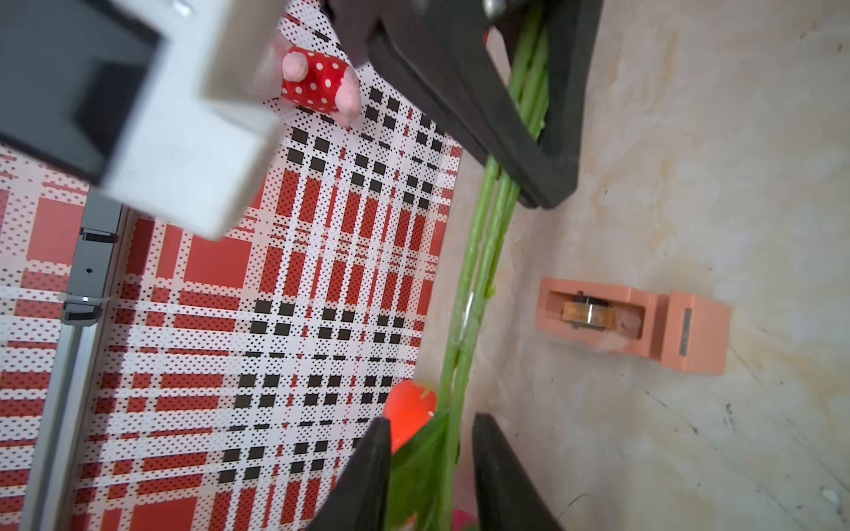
Q1. Sideways distance, fingertips to the tape at pixel (634, 328)?
(A) right 5.9 inches
(B) left 5.9 inches
A1. A

Q2. How far in the gripper's pointing direction does the tape at pixel (634, 328) lie beyond the fingertips?
(A) 4.4 inches
(B) 2.4 inches
A2. A

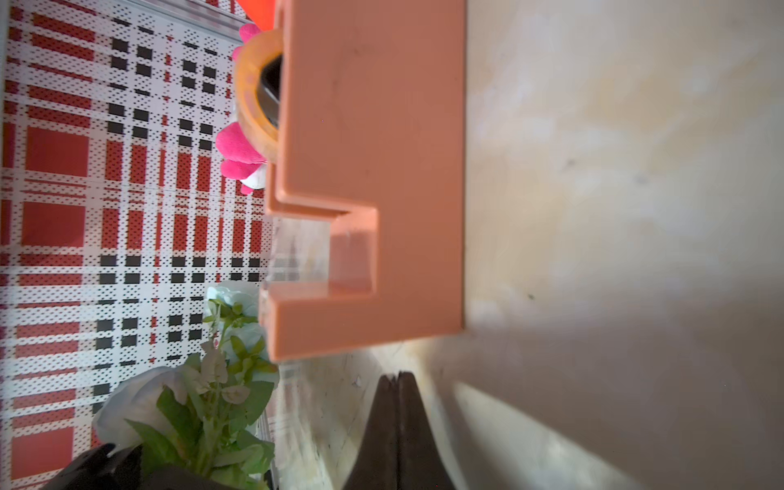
Q3. How far in the gripper's pointing direction does the orange-tan tape dispenser at pixel (373, 169) lie beyond the fingertips?
A3. 0.4 inches

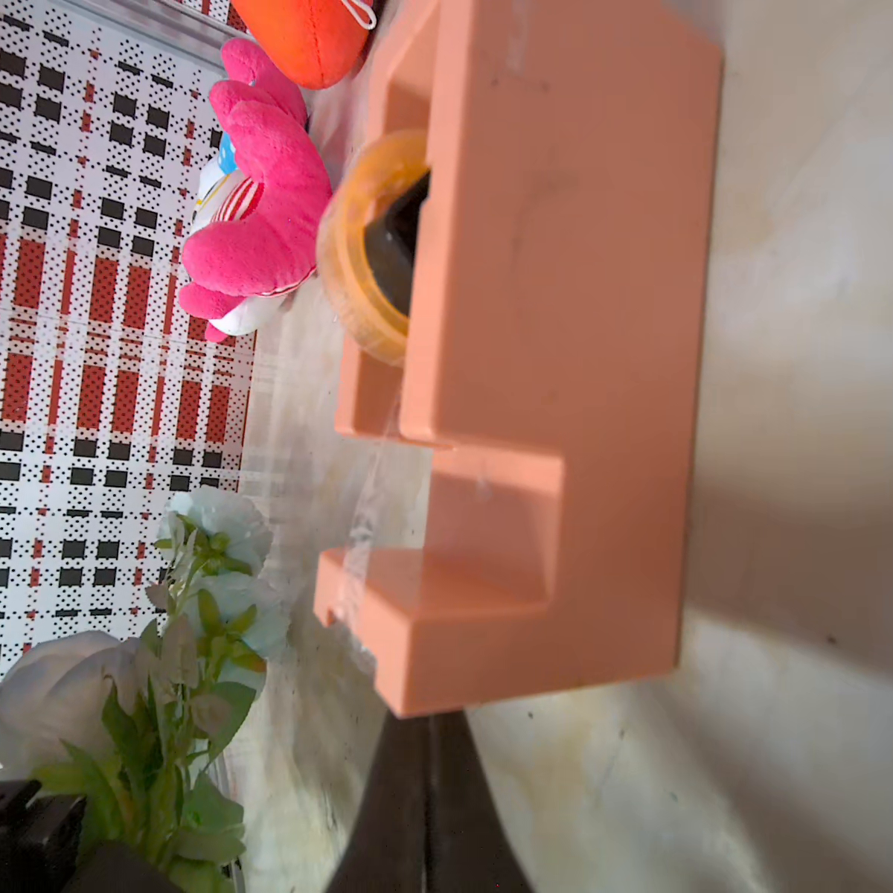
Q4. How far in the gripper's pointing direction does the orange-tan dispenser at pixel (551, 310) lie beyond the fingertips?
A4. 0.6 inches

